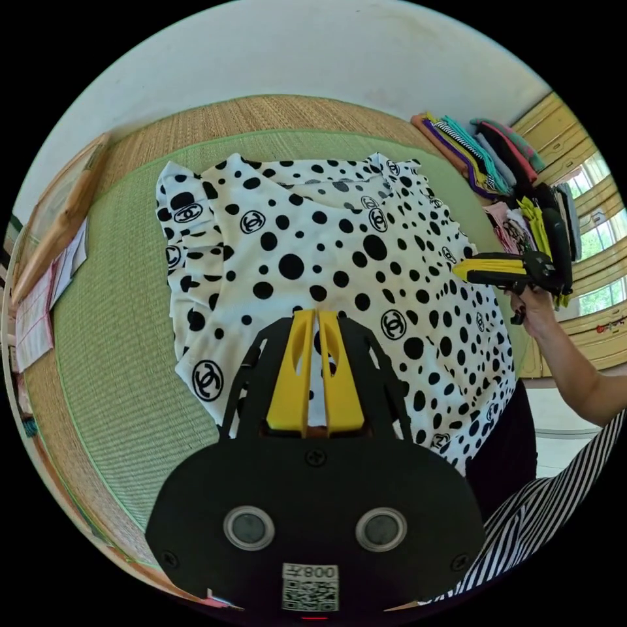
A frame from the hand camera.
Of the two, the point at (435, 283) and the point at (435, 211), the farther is the point at (435, 211).
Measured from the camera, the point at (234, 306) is 19.1cm away.
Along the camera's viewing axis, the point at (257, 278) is 20.3cm out.
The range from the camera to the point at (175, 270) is 17.7cm.
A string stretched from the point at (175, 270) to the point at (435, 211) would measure 49.5cm.
